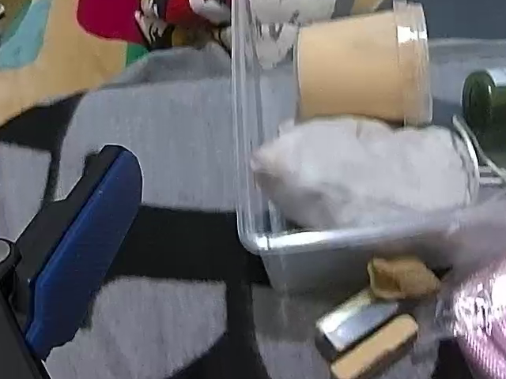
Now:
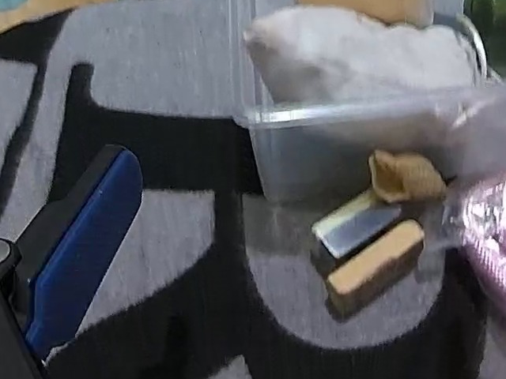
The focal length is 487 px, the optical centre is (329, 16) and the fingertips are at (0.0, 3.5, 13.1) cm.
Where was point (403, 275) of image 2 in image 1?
[399, 358]
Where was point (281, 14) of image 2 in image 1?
[285, 138]
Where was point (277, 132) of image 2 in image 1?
[283, 253]
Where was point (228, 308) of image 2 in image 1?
out of view
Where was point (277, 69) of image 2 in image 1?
[282, 194]
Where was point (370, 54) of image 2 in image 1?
[369, 178]
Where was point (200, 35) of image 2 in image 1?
[208, 126]
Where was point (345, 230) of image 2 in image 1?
[346, 325]
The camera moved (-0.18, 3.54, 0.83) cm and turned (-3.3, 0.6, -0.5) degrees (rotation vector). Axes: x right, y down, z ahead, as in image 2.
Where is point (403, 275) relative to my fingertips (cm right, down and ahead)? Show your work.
Match in image 1: (399, 358)
Lens distortion: too large to triangulate
Depth ≈ 17.1 cm
Right of the camera ≈ 2.9 cm
Down from the camera ≈ 10.2 cm
Offset = (right, down, depth) - fingertips = (2.9, 10.2, 17.1) - (0.0, 3.5, 13.1) = (2.9, 6.7, 4.0) cm
Would the fingertips close on that exact spot? no
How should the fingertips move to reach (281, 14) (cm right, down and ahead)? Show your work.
Match in image 1: (285, 138)
Lens distortion: small
Without the rotation = (285, 138) rotated by (3.3, -0.6, 0.5) degrees = (280, 108)
Disparity in y = 108 - 14 = 94 px
Pixels from centre = 108 - 16 = 92 px
Depth = (focal length × move down - pixels from centre × move ahead) / disparity = (487 × 3.54 - 92 × 0.83) / 94 = (1723.98 - 76.36) / 94 = 1647.62 / 94 = 17.5 cm
Right of the camera = (x - centre x) × depth / focal length = (281 - 329) × 17.5 / 487 = -1.7 cm
Down from the camera = (y - centre y) × depth / focal length = (14 - 16) × 17.5 / 487 = -0.1 cm
Offset = (right, down, depth) - fingertips = (-1.7, -0.1, 17.5) - (0.0, 3.5, 13.1) = (-1.7, -3.6, 4.4) cm
Would the fingertips close on that exact spot? no
